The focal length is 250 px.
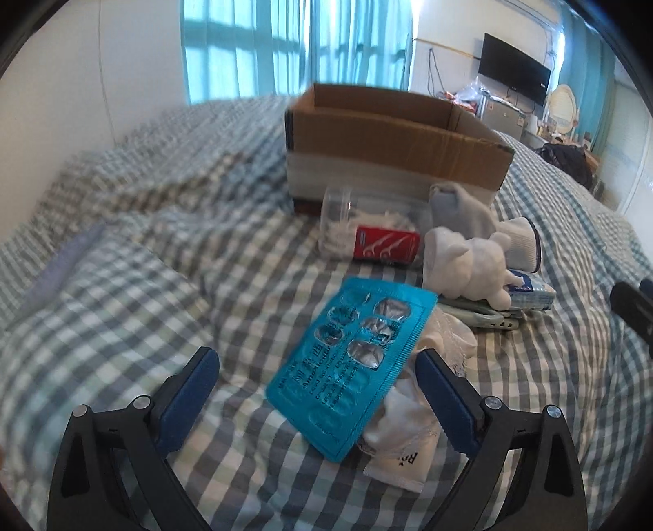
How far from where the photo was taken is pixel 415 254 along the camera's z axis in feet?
0.62

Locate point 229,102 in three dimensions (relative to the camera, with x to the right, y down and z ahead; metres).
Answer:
(-0.247, -0.505, 0.553)

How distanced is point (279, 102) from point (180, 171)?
390 millimetres

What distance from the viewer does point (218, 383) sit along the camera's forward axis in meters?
0.14

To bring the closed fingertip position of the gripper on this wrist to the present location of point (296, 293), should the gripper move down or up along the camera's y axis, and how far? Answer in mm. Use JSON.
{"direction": "up", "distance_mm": 26}

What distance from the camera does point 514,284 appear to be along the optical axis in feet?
0.46

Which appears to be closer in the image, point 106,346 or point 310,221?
point 106,346

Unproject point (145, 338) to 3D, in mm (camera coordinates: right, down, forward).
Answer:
(-101, 34, 120)

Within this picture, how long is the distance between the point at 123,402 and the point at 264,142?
14.58 inches

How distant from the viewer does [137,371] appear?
0.10 metres

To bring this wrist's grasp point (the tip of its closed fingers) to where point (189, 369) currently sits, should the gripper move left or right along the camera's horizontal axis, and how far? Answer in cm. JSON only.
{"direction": "left", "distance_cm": 5.0}

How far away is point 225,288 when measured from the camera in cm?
17.9

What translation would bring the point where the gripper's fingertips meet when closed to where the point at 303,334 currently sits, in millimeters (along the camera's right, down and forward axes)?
(-8, -1, 25)

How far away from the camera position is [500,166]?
17.4 centimetres

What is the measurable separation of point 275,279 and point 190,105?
72.7 centimetres

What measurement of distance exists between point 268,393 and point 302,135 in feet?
0.64

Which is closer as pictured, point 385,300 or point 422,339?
point 422,339

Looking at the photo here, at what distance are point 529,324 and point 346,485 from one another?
191mm

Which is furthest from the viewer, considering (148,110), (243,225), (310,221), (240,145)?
(148,110)

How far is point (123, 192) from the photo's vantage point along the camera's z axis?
24.3cm

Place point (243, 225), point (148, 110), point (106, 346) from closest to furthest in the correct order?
point (106, 346), point (243, 225), point (148, 110)

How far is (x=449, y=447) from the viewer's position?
10.0 centimetres

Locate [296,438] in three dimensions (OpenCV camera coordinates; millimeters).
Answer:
(-11, 83, 114)

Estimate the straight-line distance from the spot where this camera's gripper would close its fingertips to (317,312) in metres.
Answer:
0.04

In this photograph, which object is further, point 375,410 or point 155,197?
point 155,197

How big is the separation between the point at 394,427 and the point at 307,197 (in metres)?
0.21

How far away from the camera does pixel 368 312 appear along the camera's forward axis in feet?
0.44
